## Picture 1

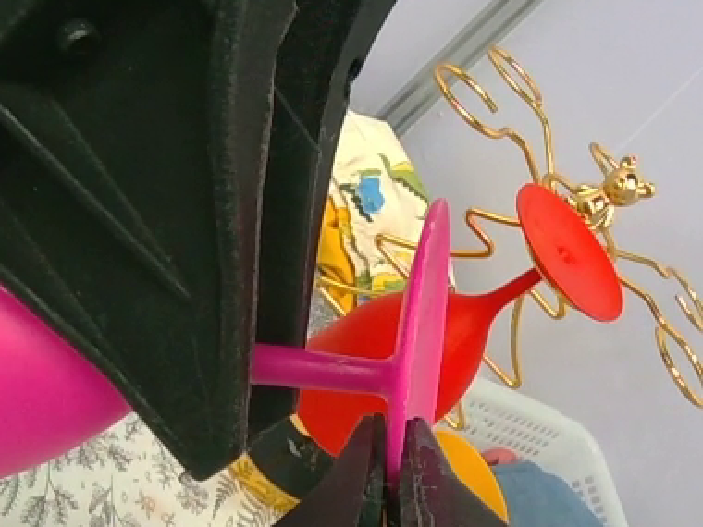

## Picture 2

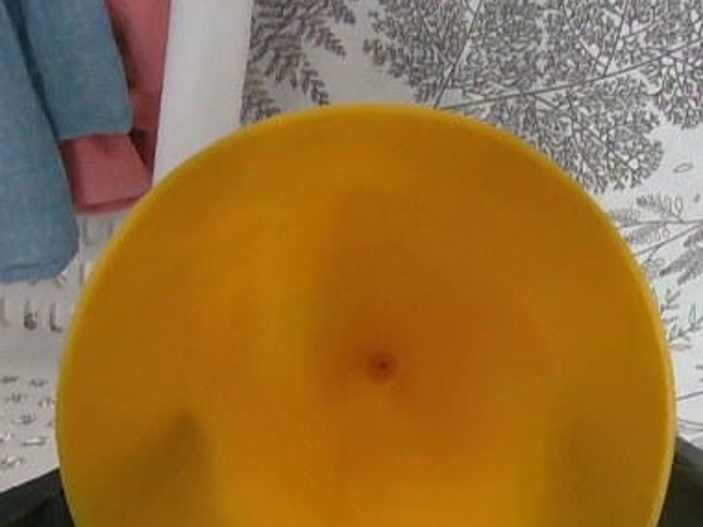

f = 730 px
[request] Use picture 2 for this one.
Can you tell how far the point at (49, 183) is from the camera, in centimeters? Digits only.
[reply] 19.7
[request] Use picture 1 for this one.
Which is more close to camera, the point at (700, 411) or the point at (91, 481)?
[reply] point at (91, 481)
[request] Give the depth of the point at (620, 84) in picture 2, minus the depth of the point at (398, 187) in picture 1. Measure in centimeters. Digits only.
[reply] -57.7
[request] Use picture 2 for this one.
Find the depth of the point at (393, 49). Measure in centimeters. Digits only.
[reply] 26.6
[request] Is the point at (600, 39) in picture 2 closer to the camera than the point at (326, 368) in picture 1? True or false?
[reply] false
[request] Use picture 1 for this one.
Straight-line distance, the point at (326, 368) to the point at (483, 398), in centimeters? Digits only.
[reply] 49.7
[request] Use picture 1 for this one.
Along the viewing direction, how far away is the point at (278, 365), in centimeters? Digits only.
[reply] 14.9
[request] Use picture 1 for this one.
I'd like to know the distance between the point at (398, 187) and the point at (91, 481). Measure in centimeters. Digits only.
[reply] 49.5
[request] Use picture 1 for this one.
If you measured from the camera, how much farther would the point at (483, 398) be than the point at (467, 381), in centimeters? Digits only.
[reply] 24.7
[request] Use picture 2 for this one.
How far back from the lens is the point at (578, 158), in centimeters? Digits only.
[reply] 25.9
